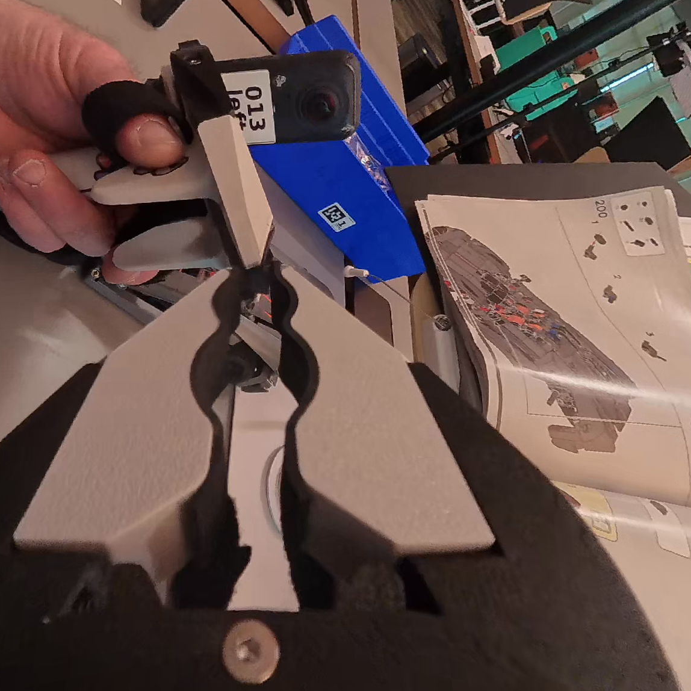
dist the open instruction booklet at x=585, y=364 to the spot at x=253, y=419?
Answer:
0.249m
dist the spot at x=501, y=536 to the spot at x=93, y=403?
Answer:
0.066m
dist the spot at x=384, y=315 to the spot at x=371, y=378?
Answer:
0.617m
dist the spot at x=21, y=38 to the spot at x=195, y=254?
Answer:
0.115m
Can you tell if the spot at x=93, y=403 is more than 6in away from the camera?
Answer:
No
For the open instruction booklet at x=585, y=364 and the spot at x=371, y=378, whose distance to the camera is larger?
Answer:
The open instruction booklet at x=585, y=364
